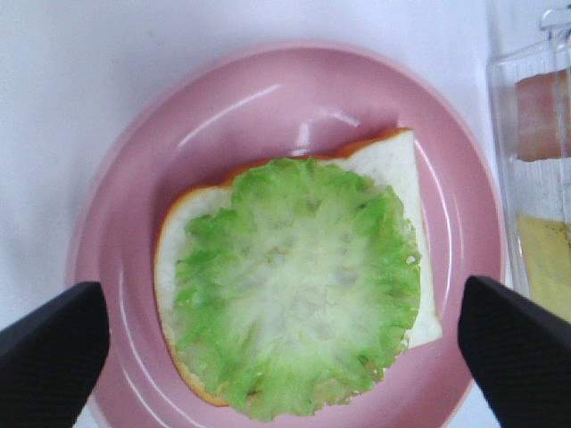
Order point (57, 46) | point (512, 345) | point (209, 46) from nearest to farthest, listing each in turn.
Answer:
point (512, 345), point (57, 46), point (209, 46)

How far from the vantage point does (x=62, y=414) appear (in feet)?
0.32

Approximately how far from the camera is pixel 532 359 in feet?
0.30

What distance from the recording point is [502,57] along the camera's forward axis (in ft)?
0.83

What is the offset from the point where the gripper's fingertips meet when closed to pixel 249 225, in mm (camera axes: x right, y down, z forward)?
(-14, -19, 59)

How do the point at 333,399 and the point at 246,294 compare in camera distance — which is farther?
the point at 333,399

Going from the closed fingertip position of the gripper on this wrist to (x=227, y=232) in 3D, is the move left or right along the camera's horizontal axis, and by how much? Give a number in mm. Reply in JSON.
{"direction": "left", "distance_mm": 22}

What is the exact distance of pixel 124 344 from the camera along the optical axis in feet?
0.60

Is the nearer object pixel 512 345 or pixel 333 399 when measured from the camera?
pixel 512 345

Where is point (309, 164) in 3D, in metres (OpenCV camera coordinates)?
(0.011, -0.013, 0.189)

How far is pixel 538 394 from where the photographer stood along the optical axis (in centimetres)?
9.0

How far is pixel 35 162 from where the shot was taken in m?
0.18

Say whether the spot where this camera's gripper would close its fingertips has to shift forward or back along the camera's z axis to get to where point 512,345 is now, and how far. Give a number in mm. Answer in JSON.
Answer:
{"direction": "back", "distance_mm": 23}

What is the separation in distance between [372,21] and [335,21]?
0.02 metres

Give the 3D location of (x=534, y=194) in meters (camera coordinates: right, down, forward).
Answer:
(0.141, 0.000, 0.250)

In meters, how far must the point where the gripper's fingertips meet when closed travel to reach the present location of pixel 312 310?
0.08

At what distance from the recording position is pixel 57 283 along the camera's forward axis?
0.609ft

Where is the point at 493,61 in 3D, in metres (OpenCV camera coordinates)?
(0.121, -0.077, 0.256)

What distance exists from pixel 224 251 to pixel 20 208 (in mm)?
83

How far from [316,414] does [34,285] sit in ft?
0.48

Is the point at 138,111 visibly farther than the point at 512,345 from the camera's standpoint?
Yes

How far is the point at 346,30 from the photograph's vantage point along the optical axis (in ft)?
0.72

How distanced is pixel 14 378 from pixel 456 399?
0.708ft

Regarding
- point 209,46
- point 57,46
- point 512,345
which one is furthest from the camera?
point 209,46

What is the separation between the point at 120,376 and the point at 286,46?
0.493 ft

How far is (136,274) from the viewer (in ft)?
0.62

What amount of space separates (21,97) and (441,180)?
7.71 inches
